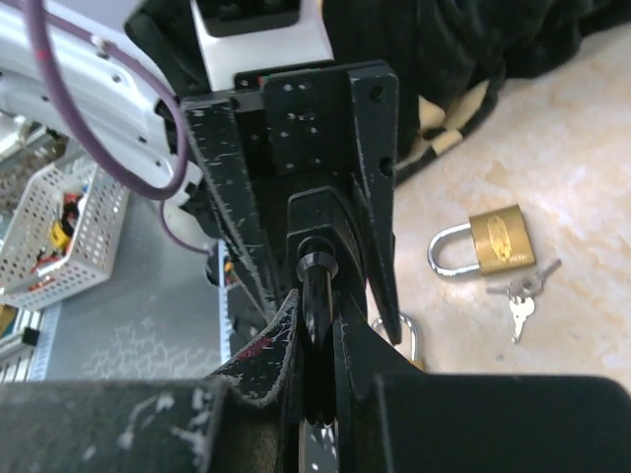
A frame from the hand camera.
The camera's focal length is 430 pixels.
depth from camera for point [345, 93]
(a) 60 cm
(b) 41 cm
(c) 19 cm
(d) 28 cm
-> (c)
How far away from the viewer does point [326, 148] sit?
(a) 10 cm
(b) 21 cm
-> (b)
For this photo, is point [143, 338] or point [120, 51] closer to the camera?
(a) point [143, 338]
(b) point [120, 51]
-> (b)
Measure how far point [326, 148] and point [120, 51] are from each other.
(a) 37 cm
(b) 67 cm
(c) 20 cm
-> (c)
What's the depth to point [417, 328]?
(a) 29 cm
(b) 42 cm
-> (b)
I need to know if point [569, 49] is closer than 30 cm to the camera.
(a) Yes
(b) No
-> (b)
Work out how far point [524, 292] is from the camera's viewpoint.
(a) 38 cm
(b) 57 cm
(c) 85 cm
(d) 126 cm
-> (a)
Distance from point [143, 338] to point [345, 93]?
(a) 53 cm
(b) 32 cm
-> (a)
